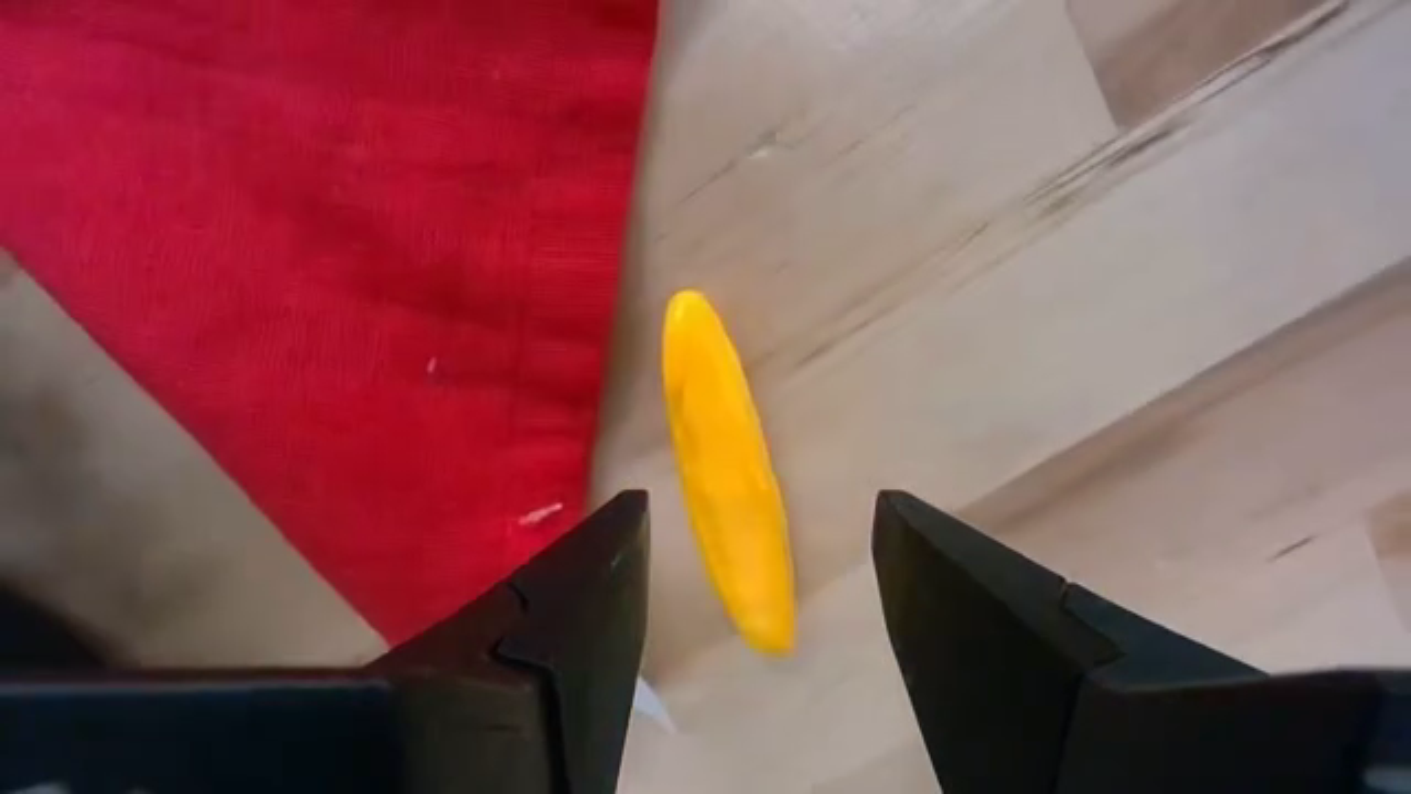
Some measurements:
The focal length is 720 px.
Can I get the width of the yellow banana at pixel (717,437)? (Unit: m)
0.016 metres.
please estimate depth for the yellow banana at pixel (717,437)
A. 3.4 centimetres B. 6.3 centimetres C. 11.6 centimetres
C
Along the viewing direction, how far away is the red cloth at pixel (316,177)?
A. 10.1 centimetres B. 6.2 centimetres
A
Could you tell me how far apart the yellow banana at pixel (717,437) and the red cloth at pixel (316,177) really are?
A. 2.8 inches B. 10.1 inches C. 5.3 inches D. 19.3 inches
A
